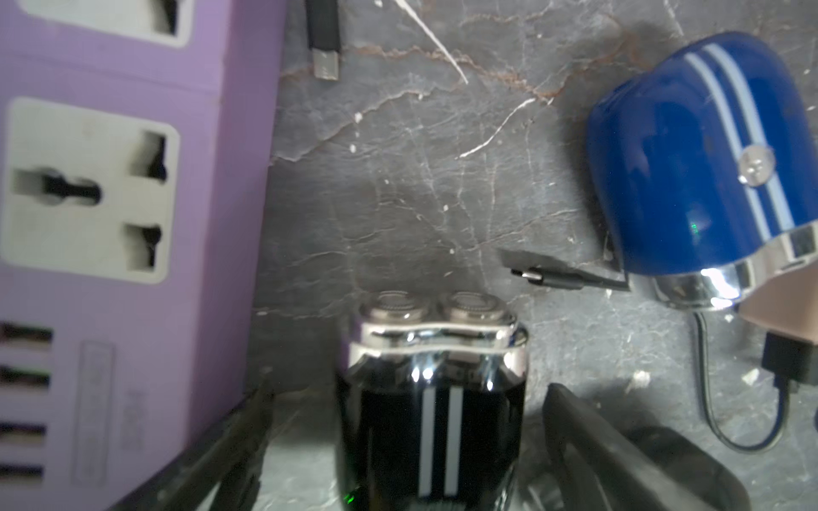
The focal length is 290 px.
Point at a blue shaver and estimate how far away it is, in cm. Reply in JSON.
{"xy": [699, 169], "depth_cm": 7.6}
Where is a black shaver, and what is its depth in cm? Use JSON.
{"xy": [429, 411], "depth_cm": 7.1}
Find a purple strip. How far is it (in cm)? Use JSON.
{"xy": [133, 222], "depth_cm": 6.4}
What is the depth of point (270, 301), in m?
0.098
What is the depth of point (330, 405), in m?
0.103
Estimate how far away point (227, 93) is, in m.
0.066
